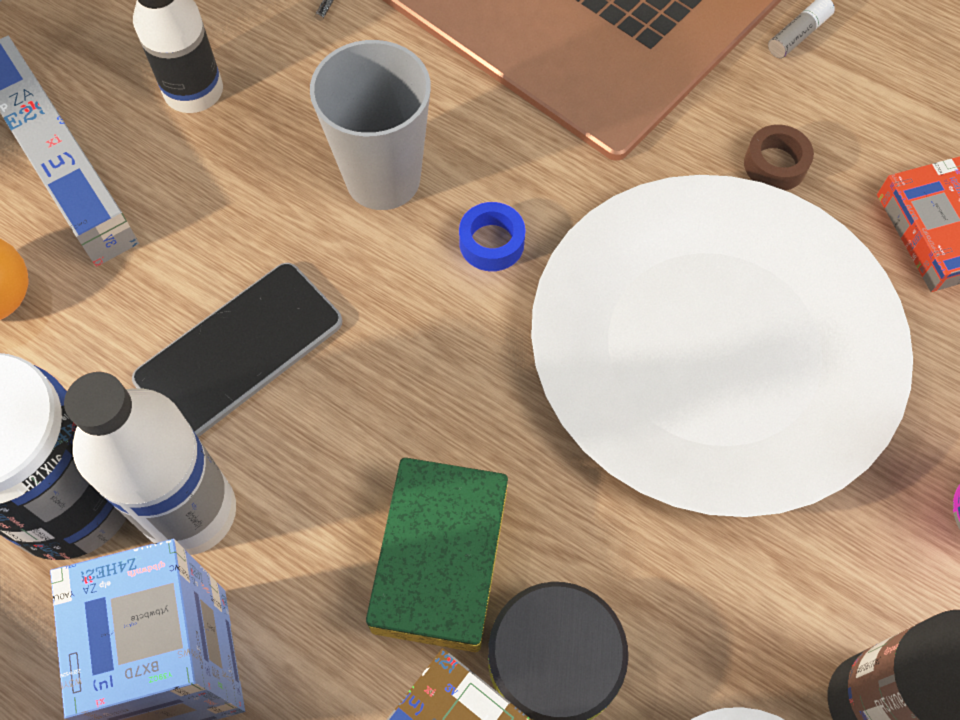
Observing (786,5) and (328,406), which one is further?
(786,5)

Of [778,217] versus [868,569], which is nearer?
[868,569]

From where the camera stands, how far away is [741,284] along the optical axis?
0.774 metres

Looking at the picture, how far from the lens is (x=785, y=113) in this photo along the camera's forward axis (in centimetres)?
84.4

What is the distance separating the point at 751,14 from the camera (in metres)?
0.872

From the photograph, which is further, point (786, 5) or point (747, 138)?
point (786, 5)

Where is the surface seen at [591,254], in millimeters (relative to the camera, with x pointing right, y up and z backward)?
(82, 77, -770)

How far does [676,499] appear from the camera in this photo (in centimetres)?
68.5

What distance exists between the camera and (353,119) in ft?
2.582

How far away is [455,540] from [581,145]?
343mm

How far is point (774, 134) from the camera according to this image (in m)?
0.813

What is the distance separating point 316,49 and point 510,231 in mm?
239

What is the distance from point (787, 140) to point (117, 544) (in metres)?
0.575

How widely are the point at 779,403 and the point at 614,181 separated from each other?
215 millimetres

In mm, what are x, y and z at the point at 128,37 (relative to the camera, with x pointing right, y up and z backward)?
(-293, 269, -875)

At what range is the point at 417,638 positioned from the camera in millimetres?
654

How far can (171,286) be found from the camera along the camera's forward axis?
2.547ft

